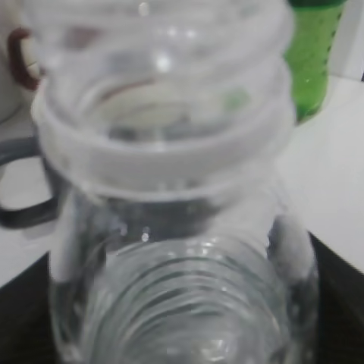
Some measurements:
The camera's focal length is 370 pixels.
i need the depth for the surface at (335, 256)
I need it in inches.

3.7

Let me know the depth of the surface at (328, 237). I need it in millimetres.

209

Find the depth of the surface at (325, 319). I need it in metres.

0.081

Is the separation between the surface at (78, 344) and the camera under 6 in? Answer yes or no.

yes

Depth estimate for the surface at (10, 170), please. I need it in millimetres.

292

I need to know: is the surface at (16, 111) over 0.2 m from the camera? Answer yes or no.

yes

